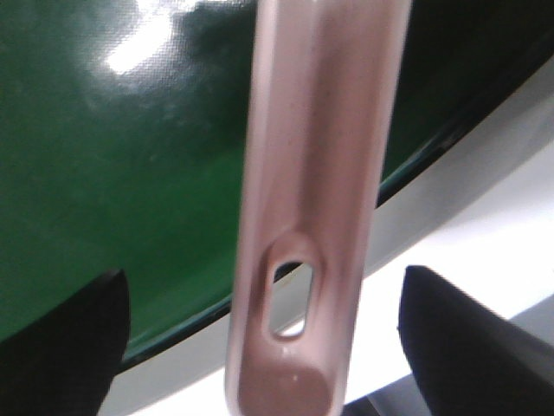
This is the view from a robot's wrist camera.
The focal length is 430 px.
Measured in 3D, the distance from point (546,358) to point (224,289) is 170 millimeters.
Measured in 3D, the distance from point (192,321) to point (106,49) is 148 millimeters.
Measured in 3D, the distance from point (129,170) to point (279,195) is 105 millimeters.
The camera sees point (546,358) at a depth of 75 millimeters.
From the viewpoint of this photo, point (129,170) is 190 millimeters away.
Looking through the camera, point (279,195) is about 108 millimeters away.
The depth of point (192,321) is 238 millimeters.
